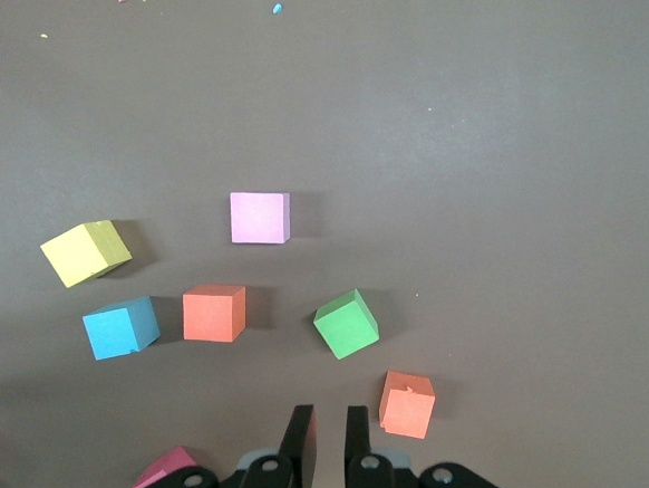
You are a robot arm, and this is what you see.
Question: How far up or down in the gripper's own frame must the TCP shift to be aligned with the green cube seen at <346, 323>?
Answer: Down: 5 centimetres

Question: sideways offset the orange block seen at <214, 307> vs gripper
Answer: Left: 16 centimetres

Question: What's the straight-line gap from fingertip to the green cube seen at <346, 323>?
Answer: 37 centimetres

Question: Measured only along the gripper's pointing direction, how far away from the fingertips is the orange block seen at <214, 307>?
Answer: 37 centimetres

